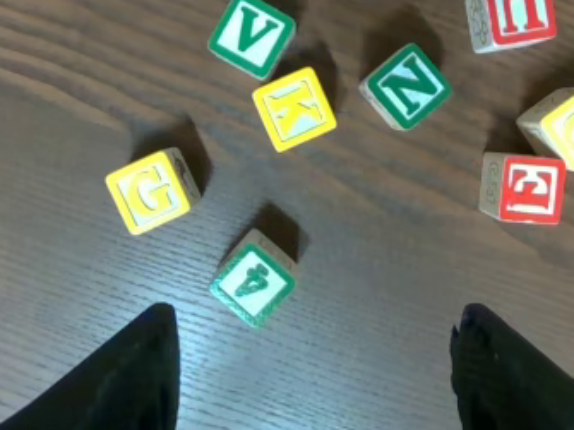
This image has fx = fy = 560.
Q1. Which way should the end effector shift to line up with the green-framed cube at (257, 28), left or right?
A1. Hmm, left.

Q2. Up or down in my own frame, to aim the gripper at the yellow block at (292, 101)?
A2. Go down.

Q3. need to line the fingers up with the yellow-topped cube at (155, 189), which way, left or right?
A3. That's left.

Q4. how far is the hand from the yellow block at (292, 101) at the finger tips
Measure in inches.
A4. Approximately 6.4 inches.

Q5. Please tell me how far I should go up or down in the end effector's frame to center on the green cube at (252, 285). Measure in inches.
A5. The gripper should go 3.9 inches down.

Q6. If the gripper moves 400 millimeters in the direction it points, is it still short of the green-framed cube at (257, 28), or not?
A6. nope

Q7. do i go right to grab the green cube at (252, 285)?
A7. nope

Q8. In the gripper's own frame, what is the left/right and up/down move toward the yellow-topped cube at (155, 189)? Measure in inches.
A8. Go 2.8 inches left and 2.3 inches down.

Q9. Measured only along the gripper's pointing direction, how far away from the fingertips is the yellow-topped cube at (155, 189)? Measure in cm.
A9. 14.3 centimeters forward.

